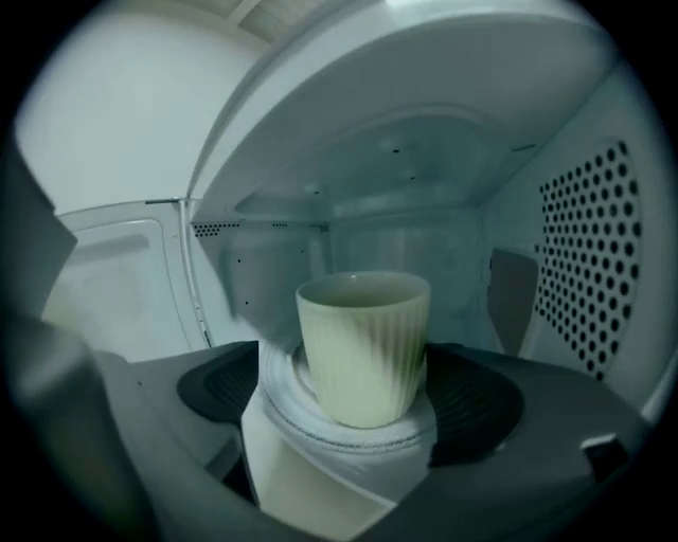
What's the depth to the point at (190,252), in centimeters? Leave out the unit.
16.3

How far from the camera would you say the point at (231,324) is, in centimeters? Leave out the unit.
21.0

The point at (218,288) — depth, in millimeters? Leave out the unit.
196

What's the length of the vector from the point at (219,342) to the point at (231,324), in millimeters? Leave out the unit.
32

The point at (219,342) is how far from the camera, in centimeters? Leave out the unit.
19.1

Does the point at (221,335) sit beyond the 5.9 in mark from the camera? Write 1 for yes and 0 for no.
1

